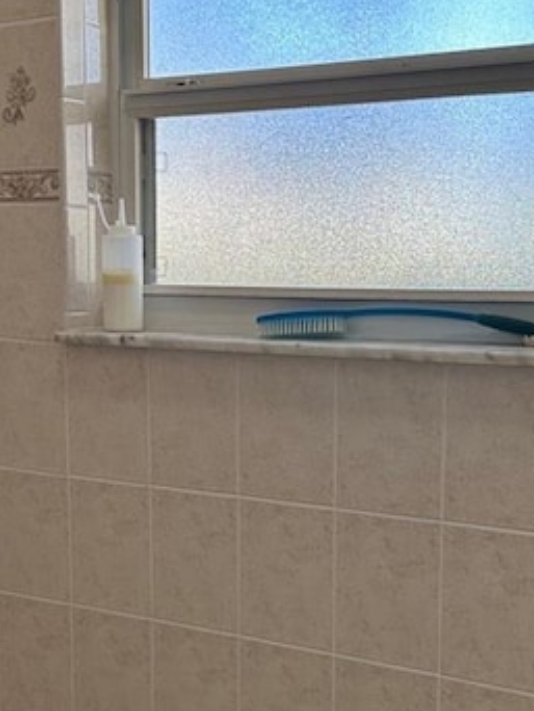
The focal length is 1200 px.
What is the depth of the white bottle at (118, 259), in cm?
172.6
